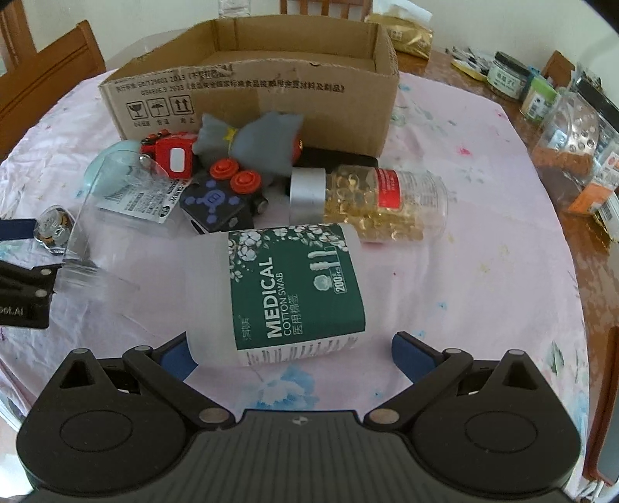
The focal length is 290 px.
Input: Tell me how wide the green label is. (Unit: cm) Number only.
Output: 5.3
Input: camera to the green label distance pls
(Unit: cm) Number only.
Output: 12.1
